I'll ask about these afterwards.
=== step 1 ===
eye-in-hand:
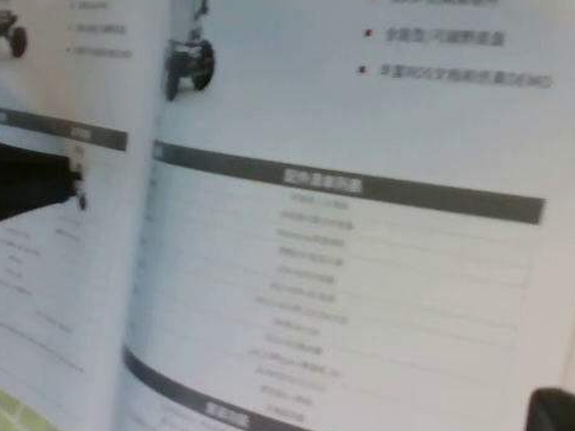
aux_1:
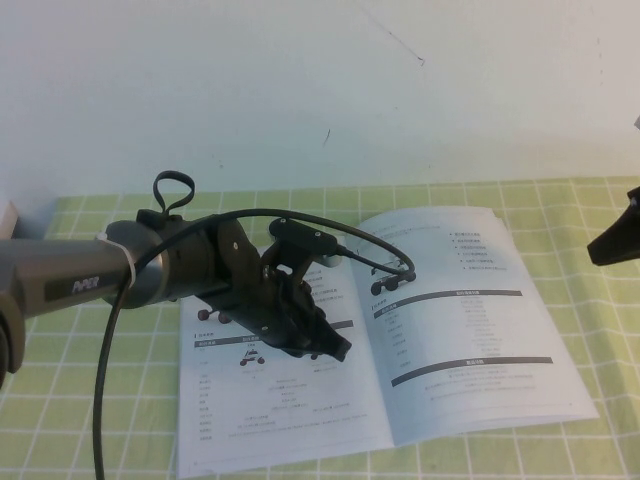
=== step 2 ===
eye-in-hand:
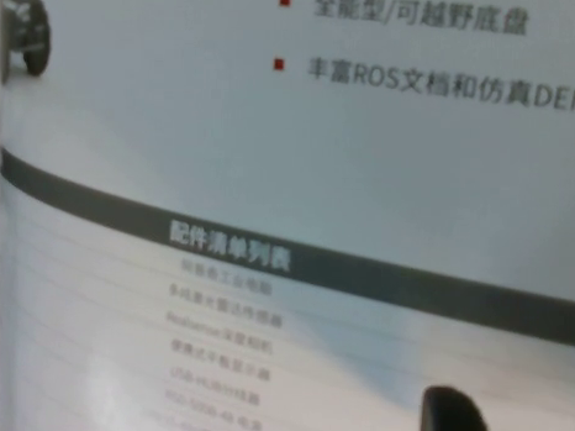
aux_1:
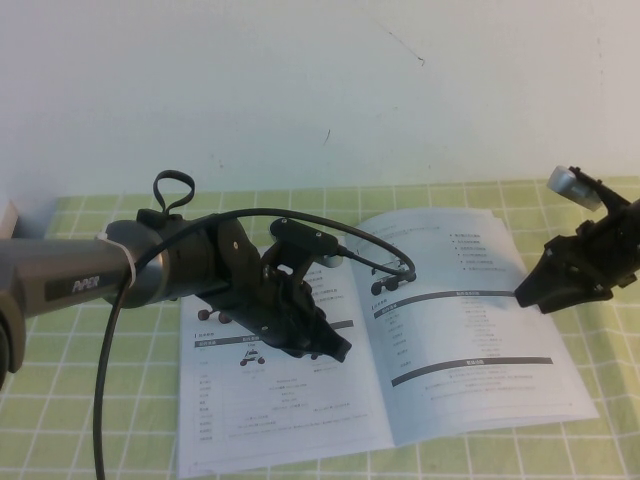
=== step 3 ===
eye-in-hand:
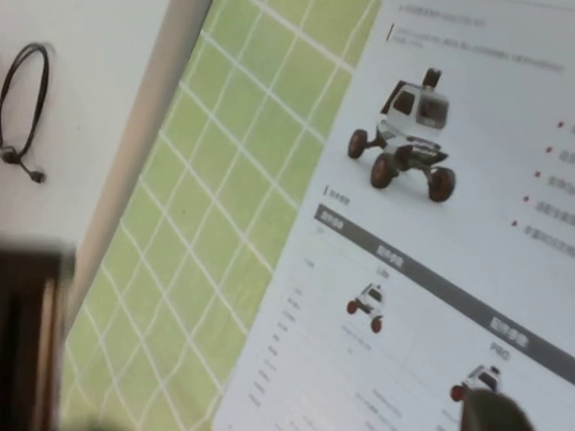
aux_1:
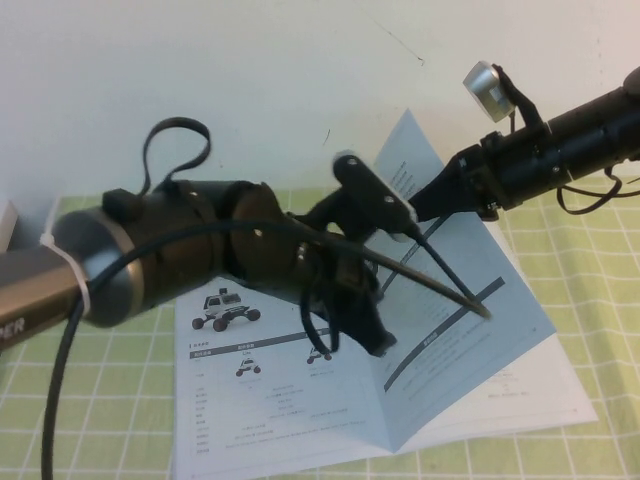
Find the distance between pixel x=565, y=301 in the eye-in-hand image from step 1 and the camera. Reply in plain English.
About 229 millimeters.

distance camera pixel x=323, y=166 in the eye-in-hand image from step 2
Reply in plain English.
I'd estimate 155 millimeters.

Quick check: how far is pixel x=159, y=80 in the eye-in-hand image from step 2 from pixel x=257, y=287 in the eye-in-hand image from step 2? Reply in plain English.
53 millimeters or so.

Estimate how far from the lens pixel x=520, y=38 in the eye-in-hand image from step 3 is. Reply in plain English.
It's about 332 millimeters away.

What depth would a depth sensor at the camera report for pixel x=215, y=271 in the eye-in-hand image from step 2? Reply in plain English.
Roughly 172 millimeters.

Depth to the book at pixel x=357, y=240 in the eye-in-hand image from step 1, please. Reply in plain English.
Maybe 261 millimeters.

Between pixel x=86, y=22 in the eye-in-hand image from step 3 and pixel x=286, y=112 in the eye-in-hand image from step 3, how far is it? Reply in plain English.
Roughly 341 millimeters.

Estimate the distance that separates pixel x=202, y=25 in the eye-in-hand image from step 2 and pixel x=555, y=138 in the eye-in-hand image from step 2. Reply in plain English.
They're about 78 millimeters apart.

